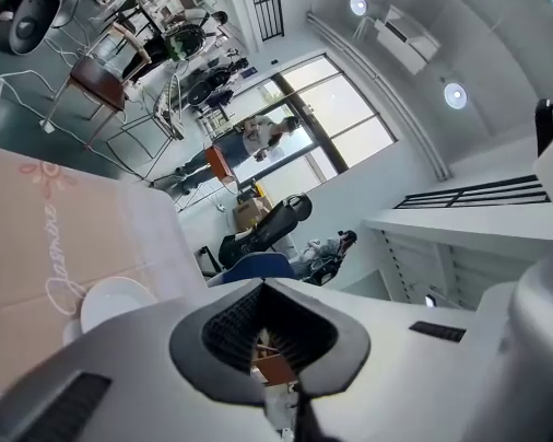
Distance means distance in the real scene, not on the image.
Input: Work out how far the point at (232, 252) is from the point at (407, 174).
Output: 3.97 metres
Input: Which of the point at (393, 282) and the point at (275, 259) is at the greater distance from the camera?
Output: the point at (393, 282)
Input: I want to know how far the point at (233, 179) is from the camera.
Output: 1.16 metres
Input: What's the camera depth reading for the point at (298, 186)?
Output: 3.62 metres
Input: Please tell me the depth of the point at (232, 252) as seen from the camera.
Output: 1.20 metres
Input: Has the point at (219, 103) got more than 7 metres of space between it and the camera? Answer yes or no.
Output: no
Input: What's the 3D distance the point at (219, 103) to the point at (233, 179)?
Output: 3.17 metres
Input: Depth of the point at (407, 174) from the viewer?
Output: 3.12 metres
